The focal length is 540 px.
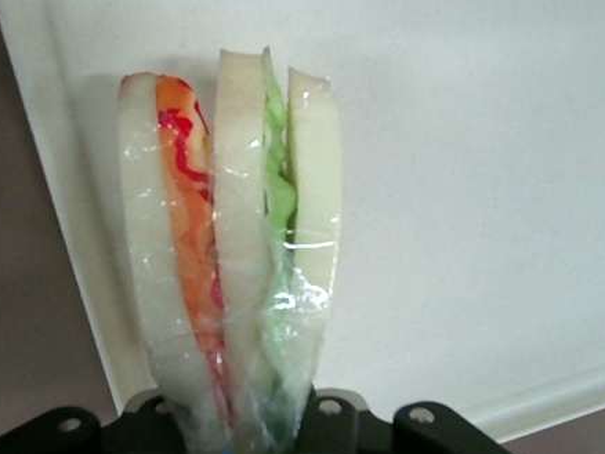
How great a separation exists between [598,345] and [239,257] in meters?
0.262

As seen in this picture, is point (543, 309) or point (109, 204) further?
point (543, 309)

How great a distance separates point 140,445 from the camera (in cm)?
10.7

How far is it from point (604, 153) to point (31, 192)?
0.762ft

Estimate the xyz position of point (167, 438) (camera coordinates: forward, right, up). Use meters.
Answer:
(0.111, -0.027, -0.043)

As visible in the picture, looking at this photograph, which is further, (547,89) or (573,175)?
(573,175)

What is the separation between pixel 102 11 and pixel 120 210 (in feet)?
0.206

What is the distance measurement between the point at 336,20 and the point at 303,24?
1.2 cm

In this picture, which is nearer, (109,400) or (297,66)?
(297,66)

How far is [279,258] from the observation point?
0.365 ft

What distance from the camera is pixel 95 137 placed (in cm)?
16.6

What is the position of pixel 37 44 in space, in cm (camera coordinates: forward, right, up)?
(14.8, -7.6, 5.2)

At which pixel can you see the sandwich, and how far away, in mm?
(227,229), 107 mm

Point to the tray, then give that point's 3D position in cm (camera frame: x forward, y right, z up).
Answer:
(510, 64), at (20.2, 7.9, 6.2)

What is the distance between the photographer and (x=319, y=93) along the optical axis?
0.119m

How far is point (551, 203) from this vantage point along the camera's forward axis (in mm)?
240

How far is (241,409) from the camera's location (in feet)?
0.347

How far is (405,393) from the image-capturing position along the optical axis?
0.265 metres

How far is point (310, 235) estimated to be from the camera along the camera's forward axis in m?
0.112
